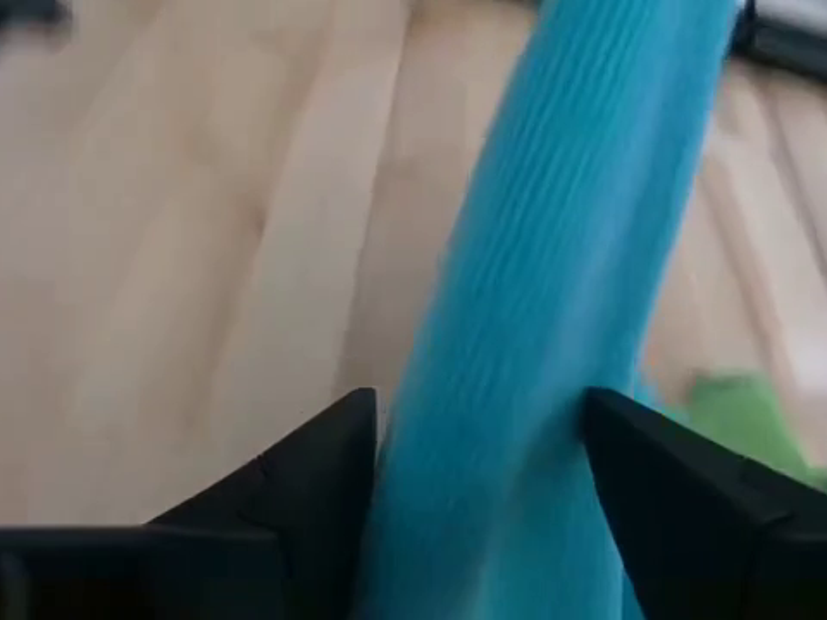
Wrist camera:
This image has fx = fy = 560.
<question>Estimate the distance between the camera and the blue cloth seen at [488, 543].</question>
<answer>approximately 8.9 centimetres</answer>
<question>You're looking through the wrist camera. How would you move to aim straight at the blue cloth?</question>
<answer>0.2 centimetres left, 1.0 centimetres down</answer>
